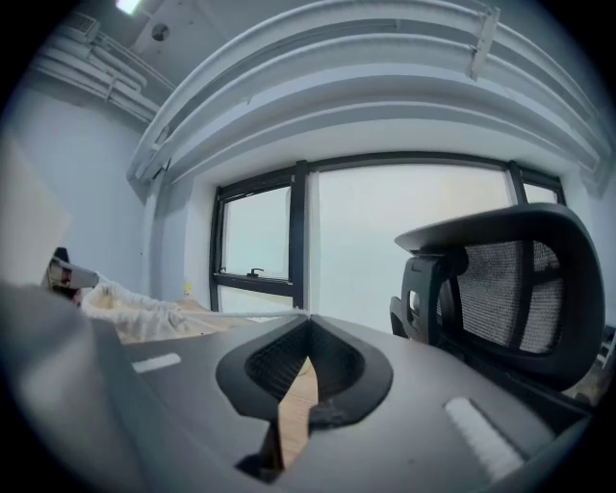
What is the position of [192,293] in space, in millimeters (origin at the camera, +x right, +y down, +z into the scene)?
(-1007, 430, 1004)

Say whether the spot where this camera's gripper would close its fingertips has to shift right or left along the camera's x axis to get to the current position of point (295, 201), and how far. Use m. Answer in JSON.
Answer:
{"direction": "left", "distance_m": 0.098}

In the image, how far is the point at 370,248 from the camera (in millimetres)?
846

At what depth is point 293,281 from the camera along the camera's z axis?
0.90 metres

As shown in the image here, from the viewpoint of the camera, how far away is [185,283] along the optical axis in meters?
0.96

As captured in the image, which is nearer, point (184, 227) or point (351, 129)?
point (351, 129)

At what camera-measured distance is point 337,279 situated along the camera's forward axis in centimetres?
90.7

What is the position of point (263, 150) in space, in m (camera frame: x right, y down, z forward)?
(-0.307, -0.595, 0.820)

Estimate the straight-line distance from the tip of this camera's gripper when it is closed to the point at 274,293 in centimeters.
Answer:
97.8

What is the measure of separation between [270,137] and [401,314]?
1026 millimetres

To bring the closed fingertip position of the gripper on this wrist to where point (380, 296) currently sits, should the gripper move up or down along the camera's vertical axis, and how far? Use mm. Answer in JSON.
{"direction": "down", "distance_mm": 271}

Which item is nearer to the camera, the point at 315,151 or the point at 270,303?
the point at 315,151

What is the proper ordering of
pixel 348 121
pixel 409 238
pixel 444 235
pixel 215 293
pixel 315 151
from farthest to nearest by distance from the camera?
pixel 215 293 → pixel 315 151 → pixel 348 121 → pixel 409 238 → pixel 444 235

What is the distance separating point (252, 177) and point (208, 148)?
19.35 inches

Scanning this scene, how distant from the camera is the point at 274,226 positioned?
1086mm

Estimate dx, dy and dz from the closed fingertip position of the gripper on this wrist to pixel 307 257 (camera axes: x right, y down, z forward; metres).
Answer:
(-0.015, 0.042, 0.824)

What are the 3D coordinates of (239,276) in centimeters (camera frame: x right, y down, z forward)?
(-61.1, 28.9, 114.6)

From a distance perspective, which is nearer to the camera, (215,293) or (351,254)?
(351,254)

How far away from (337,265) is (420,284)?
787mm

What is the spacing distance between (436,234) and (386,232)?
76.6 cm

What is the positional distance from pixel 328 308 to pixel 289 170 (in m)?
1.02

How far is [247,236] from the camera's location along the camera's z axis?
1179 mm

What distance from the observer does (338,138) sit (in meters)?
0.71

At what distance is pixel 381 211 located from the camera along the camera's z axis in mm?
833

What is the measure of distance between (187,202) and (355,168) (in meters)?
1.42

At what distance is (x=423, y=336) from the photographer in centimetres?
12.5

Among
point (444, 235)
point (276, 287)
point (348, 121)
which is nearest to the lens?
point (444, 235)
